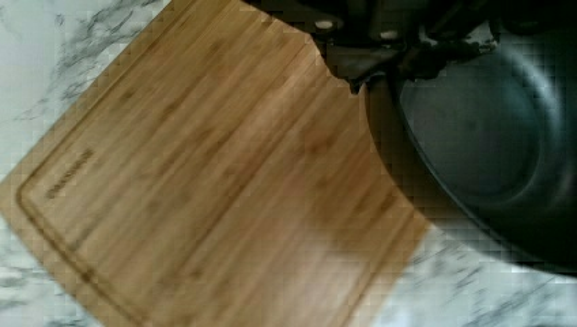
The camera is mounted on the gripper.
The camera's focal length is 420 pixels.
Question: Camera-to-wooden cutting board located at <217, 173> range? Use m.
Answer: 0.342

